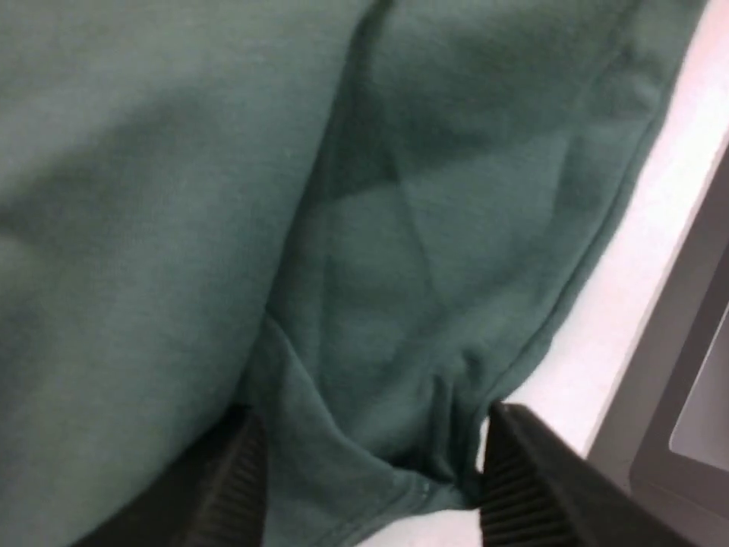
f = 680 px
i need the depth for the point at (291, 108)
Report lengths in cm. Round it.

Approximately 10cm.

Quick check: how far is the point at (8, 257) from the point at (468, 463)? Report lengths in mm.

About 82mm apart.

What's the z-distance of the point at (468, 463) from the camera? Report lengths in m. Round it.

It's roughly 0.12m from the lens.

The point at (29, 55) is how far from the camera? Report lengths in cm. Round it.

Somewhere near 10cm.

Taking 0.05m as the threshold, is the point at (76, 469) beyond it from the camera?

yes

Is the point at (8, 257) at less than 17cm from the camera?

yes

